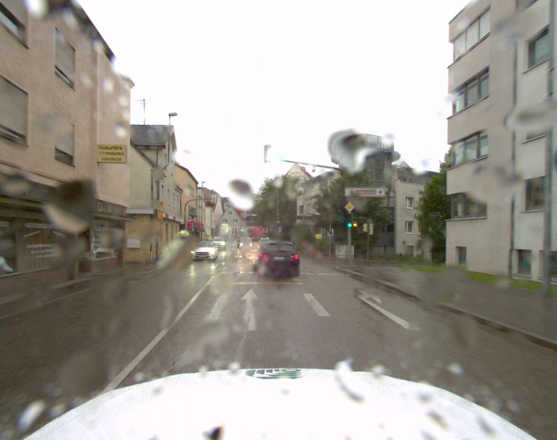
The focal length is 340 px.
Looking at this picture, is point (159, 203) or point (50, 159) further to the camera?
point (159, 203)

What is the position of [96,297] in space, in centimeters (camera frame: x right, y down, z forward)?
(-506, 213, 918)

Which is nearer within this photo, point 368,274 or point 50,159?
point 50,159

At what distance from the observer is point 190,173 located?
4360cm

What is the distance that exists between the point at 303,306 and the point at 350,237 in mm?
31761

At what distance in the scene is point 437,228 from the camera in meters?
24.6

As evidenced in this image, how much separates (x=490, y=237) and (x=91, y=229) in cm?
1809

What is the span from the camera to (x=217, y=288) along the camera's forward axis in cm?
1072

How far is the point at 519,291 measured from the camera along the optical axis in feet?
30.7

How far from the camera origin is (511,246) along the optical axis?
15418 millimetres

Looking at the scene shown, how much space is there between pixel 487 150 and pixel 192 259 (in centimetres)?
1974

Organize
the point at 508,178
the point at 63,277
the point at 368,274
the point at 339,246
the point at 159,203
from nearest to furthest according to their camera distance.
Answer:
the point at 63,277 → the point at 368,274 → the point at 508,178 → the point at 159,203 → the point at 339,246

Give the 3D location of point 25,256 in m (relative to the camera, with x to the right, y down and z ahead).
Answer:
(-8.04, 1.17, 10.55)

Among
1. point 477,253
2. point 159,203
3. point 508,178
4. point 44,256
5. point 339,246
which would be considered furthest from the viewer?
point 339,246

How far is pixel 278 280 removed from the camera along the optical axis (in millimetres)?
13047

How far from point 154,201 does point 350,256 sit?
2308cm

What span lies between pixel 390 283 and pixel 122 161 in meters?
11.3

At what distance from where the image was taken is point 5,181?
8.52 meters

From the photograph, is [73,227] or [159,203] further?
[159,203]

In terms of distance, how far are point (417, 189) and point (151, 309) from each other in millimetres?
45007

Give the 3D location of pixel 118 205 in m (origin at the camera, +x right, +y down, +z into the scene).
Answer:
(-7.88, -0.66, 16.58)

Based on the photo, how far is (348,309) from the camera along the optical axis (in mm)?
7451

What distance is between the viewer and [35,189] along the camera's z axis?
9.71 m
